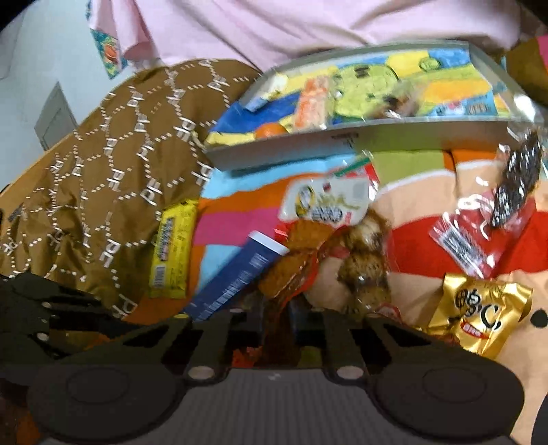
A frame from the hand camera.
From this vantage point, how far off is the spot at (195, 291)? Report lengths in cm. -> Roughly 22.6 centimetres from the viewpoint.
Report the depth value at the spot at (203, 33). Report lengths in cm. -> Its depth is about 36.7 centimetres.
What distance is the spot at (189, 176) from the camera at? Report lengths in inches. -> Roughly 12.2 inches from the viewpoint.
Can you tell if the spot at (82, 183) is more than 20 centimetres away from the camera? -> yes
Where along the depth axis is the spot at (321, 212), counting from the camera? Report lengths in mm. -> Approximately 175 millimetres.
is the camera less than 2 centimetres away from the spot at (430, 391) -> no
